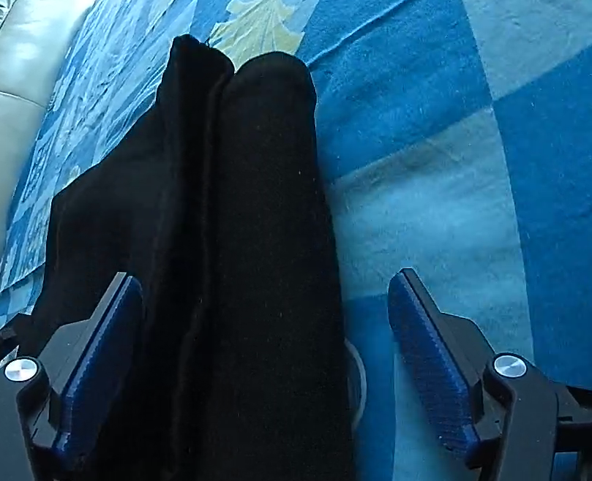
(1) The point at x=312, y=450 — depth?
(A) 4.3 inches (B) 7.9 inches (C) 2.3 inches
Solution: (A) 4.3 inches
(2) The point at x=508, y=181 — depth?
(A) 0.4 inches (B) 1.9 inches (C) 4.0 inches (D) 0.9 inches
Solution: (C) 4.0 inches
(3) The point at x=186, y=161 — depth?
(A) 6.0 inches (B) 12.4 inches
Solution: (A) 6.0 inches
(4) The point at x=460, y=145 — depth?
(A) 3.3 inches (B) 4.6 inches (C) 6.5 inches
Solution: (B) 4.6 inches
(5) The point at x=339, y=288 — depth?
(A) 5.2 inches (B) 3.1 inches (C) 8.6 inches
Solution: (A) 5.2 inches
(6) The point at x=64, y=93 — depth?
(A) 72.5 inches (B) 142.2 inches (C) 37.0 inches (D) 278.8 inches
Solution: (C) 37.0 inches
